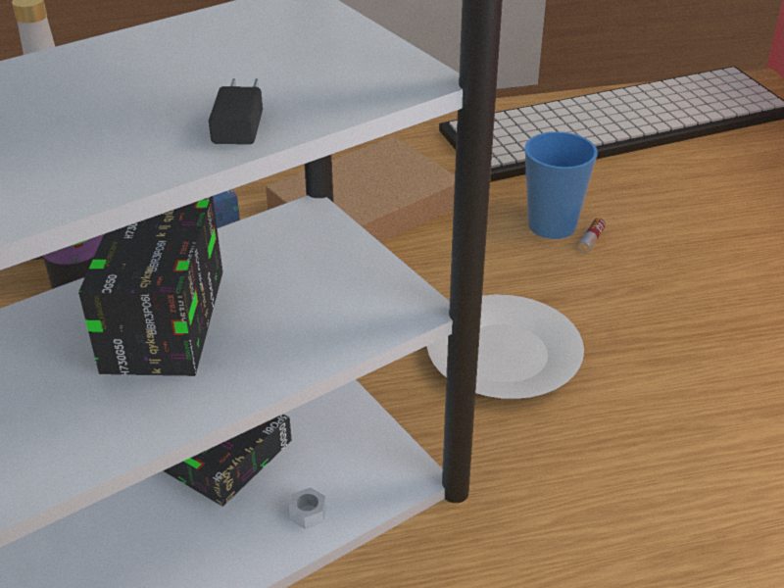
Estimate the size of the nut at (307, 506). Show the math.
True size ≈ 3.0 cm
Endpoints: (307, 488), (307, 527)
Apparent size = 527 − 488 = 39 px
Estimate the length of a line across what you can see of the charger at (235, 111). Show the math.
True size ≈ 2.7 cm
Endpoints: (212, 111), (262, 111)
Apparent size = 262 − 212 = 50 px
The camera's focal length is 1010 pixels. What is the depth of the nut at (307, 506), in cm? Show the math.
Distance = focal length × true size / apparent size = 1010 × 3.0 / 39 = 77.7 cm
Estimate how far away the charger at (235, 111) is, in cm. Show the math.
Distance = focal length × true size / apparent size = 1010 × 2.7 / 50 = 54.5 cm
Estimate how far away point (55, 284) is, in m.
1.002
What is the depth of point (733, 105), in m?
1.274
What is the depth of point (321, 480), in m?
0.802
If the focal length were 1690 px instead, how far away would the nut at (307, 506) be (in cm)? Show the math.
Distance = focal length × true size / apparent size = 1690 × 3.0 / 39 = 130.0 cm
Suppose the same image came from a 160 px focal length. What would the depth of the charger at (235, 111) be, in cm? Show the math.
Distance = focal length × true size / apparent size = 160 × 2.7 / 50 = 8.6 cm
